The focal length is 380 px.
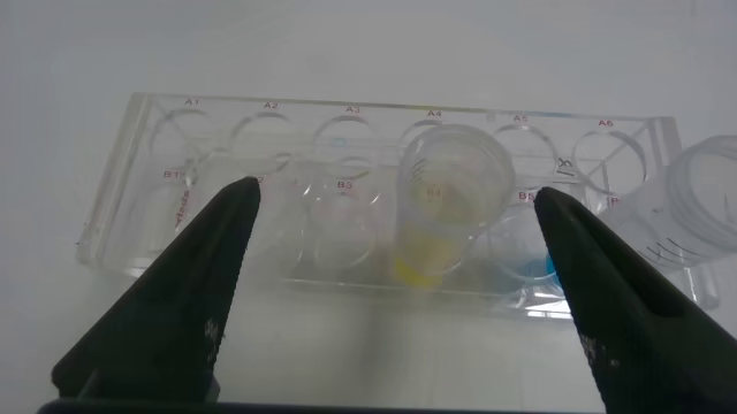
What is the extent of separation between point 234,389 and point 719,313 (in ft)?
0.852

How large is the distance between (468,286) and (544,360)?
53 mm

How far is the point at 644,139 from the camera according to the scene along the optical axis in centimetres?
23.5

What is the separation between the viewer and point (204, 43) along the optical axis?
27.4 cm

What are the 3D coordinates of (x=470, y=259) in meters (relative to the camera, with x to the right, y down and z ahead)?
(0.059, 0.027, 0.210)

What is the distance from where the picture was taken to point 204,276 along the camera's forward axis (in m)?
0.079

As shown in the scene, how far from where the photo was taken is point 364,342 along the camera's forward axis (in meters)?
0.198

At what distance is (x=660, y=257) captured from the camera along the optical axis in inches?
4.54

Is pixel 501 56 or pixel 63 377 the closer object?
pixel 63 377

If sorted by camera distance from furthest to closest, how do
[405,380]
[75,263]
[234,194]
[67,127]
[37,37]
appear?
[37,37] → [67,127] → [75,263] → [405,380] → [234,194]

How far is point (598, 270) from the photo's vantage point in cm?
8.2

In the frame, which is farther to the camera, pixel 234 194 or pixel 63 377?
pixel 234 194

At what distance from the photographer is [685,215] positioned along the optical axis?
101 mm

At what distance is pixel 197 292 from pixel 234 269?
0.018m

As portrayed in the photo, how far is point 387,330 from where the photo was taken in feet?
0.656

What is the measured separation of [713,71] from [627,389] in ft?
0.950

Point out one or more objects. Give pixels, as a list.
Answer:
- beaker (704, 201)
- clear many-holed rack (230, 137)

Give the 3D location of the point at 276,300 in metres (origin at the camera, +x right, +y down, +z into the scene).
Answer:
(-0.049, 0.050, 0.207)
